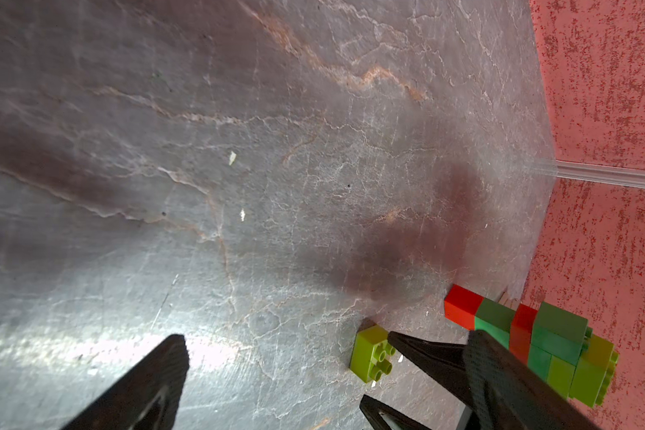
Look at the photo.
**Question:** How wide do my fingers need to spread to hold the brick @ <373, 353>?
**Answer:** Approximately 3.3 centimetres

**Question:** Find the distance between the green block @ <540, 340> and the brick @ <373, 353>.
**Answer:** Approximately 19.0 centimetres

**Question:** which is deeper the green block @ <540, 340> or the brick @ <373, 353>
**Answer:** The green block

